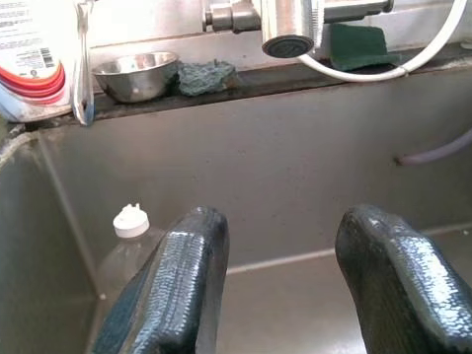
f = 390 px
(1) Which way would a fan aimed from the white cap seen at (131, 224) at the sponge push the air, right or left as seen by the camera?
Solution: right
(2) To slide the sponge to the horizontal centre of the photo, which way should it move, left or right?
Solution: left
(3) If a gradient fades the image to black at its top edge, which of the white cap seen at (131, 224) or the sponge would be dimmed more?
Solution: the sponge
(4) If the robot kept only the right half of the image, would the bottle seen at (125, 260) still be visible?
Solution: no
